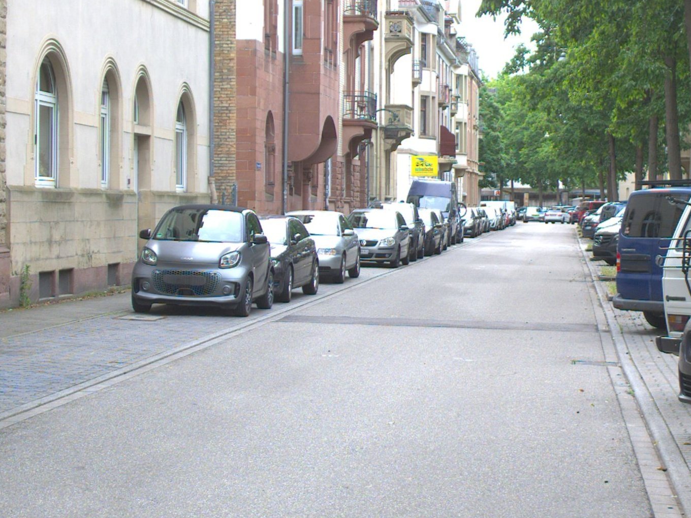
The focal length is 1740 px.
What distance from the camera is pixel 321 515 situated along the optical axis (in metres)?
9.21

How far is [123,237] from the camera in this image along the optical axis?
28974 millimetres

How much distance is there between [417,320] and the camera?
2490 centimetres

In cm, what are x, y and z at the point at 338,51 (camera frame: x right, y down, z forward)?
(-18, -565, 4755)

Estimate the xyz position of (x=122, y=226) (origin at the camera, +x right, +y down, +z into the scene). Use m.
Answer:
(-3.70, -0.54, 28.94)

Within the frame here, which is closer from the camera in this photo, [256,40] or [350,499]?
[350,499]

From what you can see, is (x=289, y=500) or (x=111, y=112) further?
(x=111, y=112)

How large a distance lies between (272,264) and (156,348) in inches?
229

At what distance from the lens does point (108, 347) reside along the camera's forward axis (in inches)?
754

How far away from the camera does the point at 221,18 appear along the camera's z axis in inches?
1465

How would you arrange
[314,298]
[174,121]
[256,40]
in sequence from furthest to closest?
1. [256,40]
2. [174,121]
3. [314,298]

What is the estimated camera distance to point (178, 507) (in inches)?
373

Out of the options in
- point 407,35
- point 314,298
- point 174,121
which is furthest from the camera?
point 407,35

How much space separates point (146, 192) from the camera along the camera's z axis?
30619 millimetres

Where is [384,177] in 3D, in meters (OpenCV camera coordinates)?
(1.50, -3.10, 66.54)

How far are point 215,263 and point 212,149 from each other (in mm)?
12270

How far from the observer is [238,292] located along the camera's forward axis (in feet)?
79.7

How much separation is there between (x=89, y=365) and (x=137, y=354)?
58.4 inches

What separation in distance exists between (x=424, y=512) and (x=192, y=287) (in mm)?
15177

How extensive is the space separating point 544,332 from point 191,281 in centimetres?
499

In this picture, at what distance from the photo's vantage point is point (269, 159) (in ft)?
142

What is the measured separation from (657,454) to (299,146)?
3565 cm

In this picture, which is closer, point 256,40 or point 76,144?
point 76,144
